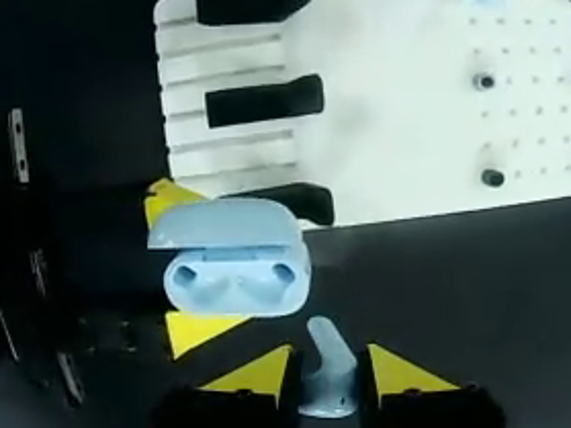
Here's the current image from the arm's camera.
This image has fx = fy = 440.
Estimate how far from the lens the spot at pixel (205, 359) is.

11.7 inches.

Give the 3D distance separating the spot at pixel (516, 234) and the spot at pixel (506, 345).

3.4 inches.

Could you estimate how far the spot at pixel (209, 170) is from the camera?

10.3 inches.

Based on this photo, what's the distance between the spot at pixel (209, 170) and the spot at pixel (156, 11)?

4.3 inches.

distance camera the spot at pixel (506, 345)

11.0 inches.

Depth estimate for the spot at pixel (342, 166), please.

10.1 inches.

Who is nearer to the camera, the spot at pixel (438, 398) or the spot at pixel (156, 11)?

The spot at pixel (438, 398).

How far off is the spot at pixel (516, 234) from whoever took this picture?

10.3 inches.

